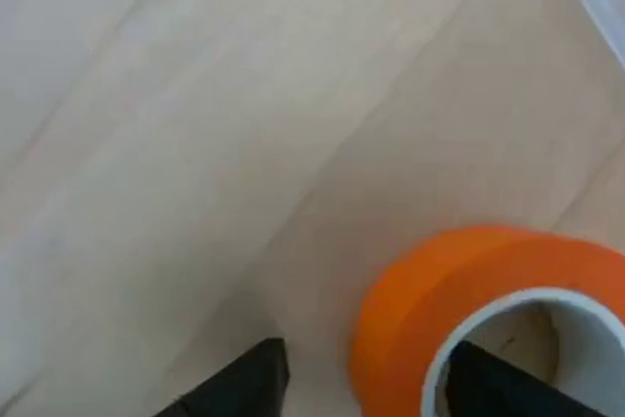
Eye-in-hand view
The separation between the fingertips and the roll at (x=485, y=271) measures 0.04 m.
